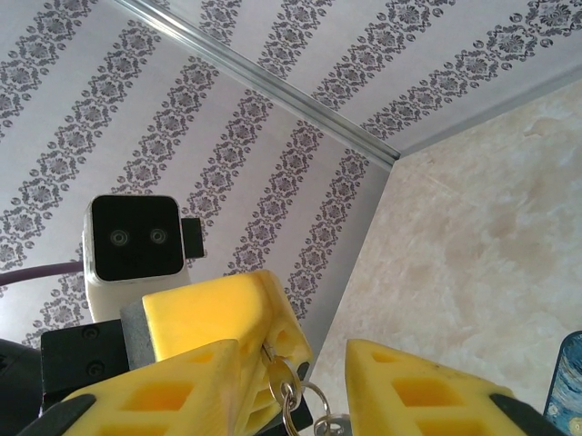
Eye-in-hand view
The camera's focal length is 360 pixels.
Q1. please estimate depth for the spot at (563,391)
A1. around 23.4 cm

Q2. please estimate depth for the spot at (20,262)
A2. around 63.0 cm

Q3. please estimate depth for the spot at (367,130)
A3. around 82.8 cm

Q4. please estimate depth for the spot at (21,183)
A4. around 64.0 cm

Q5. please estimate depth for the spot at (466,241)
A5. around 48.9 cm

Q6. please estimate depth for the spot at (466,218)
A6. around 51.1 cm

